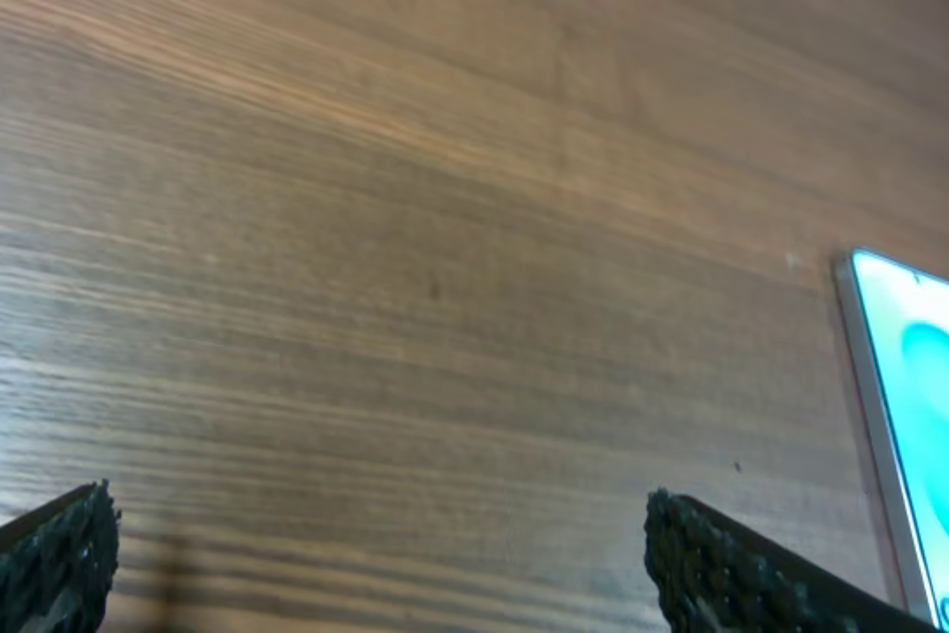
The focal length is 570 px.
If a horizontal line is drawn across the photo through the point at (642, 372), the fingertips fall below it.
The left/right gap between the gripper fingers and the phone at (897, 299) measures 20.1 cm right.
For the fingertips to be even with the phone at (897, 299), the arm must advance 13.4 cm.
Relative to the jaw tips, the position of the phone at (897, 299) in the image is higher.
